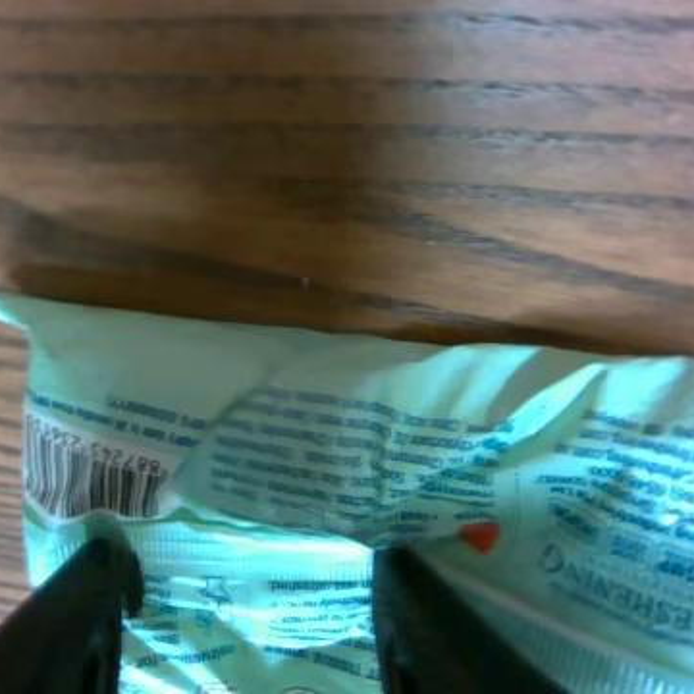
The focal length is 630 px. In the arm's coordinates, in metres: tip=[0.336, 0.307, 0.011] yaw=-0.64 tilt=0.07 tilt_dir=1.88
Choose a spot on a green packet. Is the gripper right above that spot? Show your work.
Green packet: pixel (639, 498)
Going straight down, the gripper lands at: (261, 573)
Error right in the image ≈ 0.053 m
Error up in the image ≈ 0.016 m
Image right, in the arm's axes = (cos(yaw), sin(yaw)) = (cos(-0.64), sin(-0.64)) = (0.802, -0.597)
Image up, in the arm's axes = (-sin(yaw), cos(yaw)) = (0.597, 0.802)
Move = error right × image right + error up × image up = 0.053 × (0.802, -0.597) + 0.016 × (0.597, 0.802) = (0.052, -0.019) m
Target = tip + move = (0.336, 0.307) + (0.052, -0.019) = (0.388, 0.288) m
Distance to move = √(0.052² + (-0.019)²) = 0.055 m
Lined up (within 0.02 m)? 0.055 ≥ 0.02, so no
